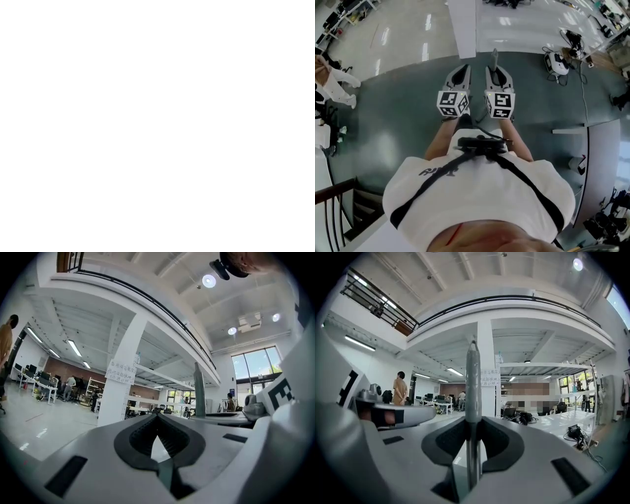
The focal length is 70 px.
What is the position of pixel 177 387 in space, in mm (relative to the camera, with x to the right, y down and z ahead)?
(554, 256, 1919)

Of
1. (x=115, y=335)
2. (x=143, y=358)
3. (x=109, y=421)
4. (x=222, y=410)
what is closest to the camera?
(x=109, y=421)

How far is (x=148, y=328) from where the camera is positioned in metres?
1.20

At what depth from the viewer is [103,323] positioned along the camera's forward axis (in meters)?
1.29

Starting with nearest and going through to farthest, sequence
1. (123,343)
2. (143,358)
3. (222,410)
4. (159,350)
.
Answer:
(123,343)
(159,350)
(143,358)
(222,410)

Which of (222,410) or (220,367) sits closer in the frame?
(222,410)

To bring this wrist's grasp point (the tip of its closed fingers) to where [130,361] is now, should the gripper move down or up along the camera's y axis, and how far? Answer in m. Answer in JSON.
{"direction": "up", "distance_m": 0.234}

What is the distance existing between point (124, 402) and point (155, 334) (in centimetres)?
128.8

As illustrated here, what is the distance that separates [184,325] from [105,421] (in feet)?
10.20

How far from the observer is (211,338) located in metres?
4.24

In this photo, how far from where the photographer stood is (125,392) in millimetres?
720

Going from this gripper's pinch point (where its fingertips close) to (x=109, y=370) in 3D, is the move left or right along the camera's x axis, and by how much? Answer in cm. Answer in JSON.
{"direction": "left", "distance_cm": 45.8}

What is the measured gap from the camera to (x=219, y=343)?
4.22 metres

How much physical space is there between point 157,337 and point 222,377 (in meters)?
4.97

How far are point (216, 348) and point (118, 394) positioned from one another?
6469 mm

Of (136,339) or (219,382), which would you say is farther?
(219,382)

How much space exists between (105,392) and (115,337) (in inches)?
73.25

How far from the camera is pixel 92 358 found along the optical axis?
10.272ft

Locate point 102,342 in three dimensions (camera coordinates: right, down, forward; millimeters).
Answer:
(-1790, -1166, 2030)

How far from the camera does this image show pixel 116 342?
2.00 meters

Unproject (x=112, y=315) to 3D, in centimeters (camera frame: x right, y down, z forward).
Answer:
(-91.0, -128.8, 112.0)

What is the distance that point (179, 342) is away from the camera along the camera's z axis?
1482 mm

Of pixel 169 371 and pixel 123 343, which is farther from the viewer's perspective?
pixel 169 371

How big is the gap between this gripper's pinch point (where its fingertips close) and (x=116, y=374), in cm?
70.1

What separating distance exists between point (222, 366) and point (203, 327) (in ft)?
9.12

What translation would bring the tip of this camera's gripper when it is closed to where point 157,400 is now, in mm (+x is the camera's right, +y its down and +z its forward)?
(8, 290, 944)

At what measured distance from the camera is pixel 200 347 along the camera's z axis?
9.550 ft
